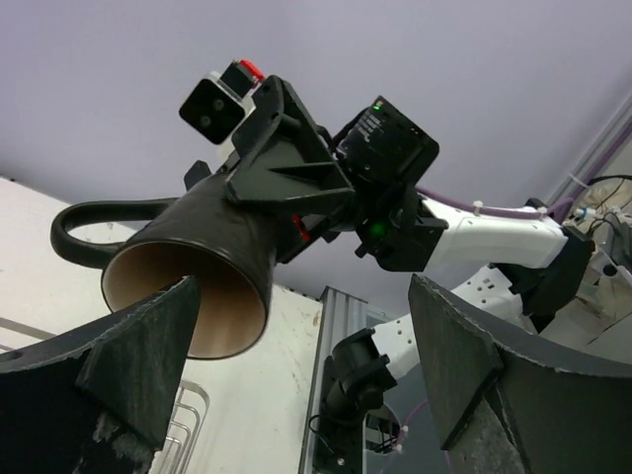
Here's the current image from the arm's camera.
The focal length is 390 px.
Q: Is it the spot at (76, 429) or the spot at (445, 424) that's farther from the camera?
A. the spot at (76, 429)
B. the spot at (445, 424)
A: B
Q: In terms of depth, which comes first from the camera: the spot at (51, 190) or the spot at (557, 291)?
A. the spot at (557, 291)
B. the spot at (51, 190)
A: A
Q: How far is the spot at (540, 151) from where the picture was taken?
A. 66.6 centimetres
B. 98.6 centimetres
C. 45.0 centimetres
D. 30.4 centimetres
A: A
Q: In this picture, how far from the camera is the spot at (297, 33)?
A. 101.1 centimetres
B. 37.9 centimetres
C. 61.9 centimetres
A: C
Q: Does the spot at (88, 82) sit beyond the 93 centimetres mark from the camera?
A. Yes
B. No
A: B
